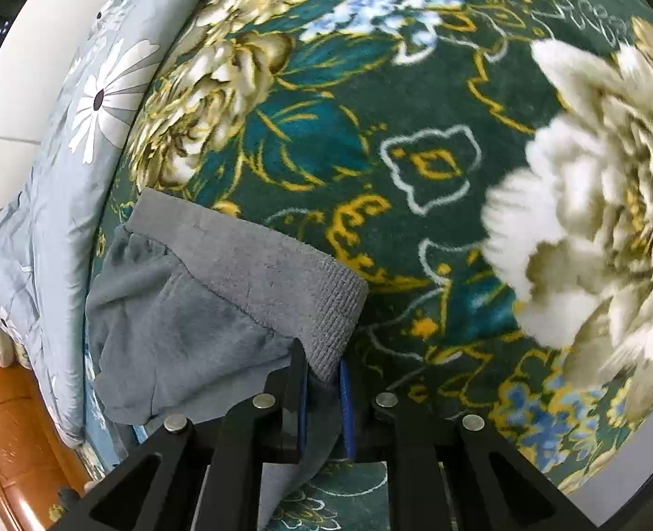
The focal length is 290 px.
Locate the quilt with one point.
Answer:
(103, 94)

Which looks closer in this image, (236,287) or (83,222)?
(236,287)

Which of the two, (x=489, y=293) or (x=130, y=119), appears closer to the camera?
(x=489, y=293)

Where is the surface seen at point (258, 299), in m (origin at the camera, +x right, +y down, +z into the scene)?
(-0.035, 0.018, 0.144)

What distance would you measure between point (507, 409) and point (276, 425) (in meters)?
0.130

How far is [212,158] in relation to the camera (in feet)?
0.687

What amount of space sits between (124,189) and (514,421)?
446 mm

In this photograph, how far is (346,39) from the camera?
6.21 inches

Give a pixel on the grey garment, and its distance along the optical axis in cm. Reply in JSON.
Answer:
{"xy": [237, 297], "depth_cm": 15.2}

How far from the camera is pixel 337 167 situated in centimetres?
16.1

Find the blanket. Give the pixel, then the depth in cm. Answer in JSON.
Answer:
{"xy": [413, 94], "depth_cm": 14.0}

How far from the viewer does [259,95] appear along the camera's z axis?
0.189m

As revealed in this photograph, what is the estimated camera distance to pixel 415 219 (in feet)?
0.467

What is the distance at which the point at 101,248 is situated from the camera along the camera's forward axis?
0.323m

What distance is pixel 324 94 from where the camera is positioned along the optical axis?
0.165 meters

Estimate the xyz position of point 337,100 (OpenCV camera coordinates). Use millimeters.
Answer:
(8, -107, 161)

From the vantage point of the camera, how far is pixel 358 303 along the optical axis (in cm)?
11.9

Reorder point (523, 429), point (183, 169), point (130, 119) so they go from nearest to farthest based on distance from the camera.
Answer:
point (523, 429) < point (183, 169) < point (130, 119)

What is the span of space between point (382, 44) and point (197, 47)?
0.777ft

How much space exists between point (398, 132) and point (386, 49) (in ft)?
0.224
